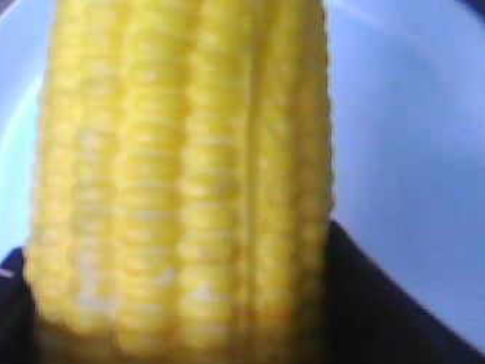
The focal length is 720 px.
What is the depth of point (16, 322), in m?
0.087
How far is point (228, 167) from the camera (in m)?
0.091
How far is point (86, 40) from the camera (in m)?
0.098
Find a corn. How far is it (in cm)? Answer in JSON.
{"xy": [181, 215], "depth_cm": 8.8}
